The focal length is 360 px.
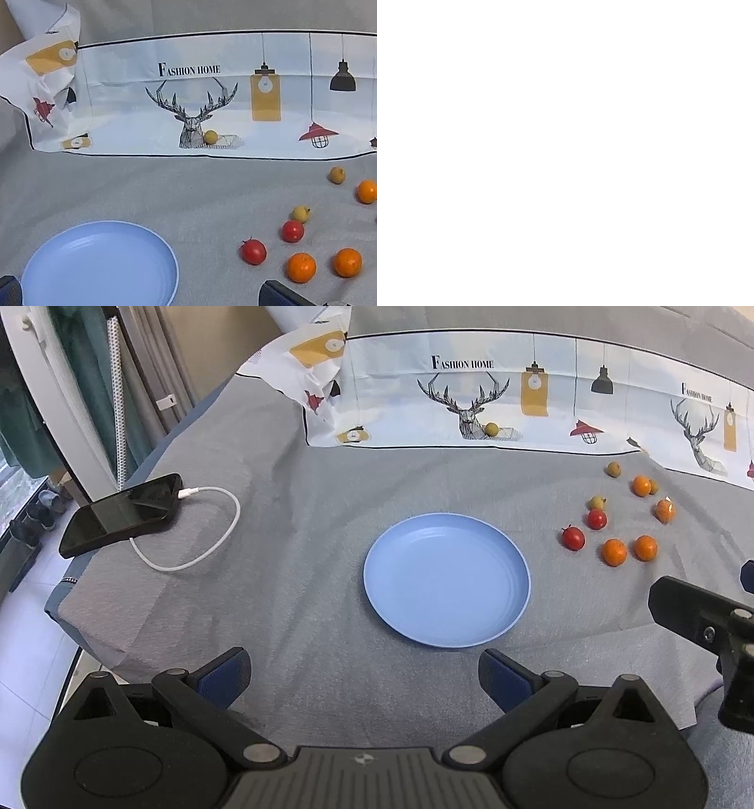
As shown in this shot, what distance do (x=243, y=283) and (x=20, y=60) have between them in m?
0.593

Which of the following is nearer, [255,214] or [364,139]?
[255,214]

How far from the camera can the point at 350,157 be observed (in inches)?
24.28

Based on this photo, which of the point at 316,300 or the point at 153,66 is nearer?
the point at 316,300

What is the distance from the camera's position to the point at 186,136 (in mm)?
719

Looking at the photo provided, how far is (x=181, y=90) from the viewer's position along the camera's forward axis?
29.78 inches

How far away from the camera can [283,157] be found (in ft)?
2.103

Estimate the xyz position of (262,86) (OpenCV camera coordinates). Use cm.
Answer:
(15.1, -13.7, 72.7)

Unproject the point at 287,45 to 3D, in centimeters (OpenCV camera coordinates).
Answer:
(19.9, -21.6, 68.7)

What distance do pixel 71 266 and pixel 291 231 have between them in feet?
0.973

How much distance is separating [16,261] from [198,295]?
256 millimetres

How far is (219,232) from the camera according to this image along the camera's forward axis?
49.9cm

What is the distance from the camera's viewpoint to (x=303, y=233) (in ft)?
1.549

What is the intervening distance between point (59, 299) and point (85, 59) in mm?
521

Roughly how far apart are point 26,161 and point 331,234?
534 millimetres

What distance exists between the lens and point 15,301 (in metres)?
0.109

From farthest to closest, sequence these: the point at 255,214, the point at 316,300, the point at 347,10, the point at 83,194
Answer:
1. the point at 347,10
2. the point at 83,194
3. the point at 255,214
4. the point at 316,300

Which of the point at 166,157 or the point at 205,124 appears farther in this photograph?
the point at 205,124

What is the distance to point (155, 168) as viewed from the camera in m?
0.636

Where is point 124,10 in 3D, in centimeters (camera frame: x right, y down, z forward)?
(-12.5, -29.8, 70.5)

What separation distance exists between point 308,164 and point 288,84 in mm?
184

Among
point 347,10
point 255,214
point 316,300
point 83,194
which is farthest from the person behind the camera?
point 347,10

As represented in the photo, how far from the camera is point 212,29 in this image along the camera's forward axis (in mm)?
701
